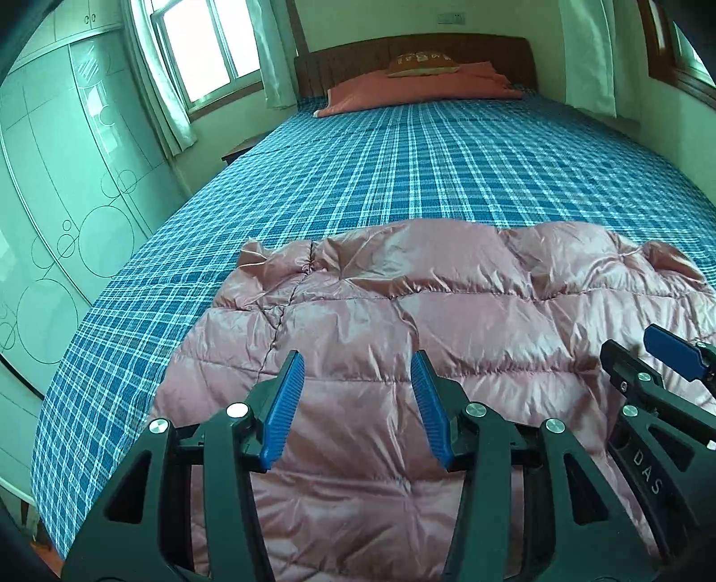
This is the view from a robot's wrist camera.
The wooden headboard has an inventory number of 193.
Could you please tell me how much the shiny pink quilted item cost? I'm sorry, but I can't tell its price from the photo.
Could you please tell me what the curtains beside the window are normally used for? Curtains are normally used to block light and give privacy at a window.
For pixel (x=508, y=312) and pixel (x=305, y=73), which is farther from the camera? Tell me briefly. Farther: pixel (x=305, y=73)
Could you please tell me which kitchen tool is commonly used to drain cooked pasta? A colander.
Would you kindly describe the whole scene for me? This is a bedroom with a large bed covered in blue and white plaid fabric, with orange pillows by a wooden headboard. A shiny pink quilted item is spread out at the near end of the bed, with dark gripper jaws with blue pads in front of it. There are pale glossy cabinet doors on the left, and light curtains hang by the windows.
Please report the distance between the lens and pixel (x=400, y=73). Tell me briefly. Close to 101.7 centimeters.
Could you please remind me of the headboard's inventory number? It is 193.
